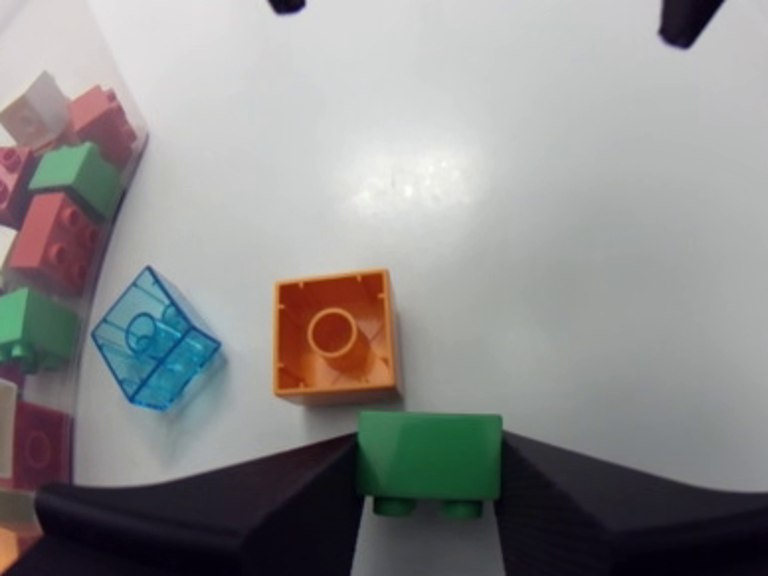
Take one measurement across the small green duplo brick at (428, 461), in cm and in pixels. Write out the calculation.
Physical size ≈ 1.9 cm
Edge pixels: (427, 499), (430, 414)
Apparent size = sqrt((430 - 427)^2 + (499 - 414)^2) = 85 px
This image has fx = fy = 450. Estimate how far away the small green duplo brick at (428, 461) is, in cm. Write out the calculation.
Distance = focal length * physical size / apparent size = 450 * 1.9 / 85 = 10.1 cm
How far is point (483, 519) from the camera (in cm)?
11.7
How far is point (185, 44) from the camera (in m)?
0.20
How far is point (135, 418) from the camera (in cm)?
13.1
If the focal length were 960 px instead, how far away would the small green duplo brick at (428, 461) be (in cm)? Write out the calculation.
Distance = focal length * physical size / apparent size = 960 * 1.9 / 85 = 21.5 cm
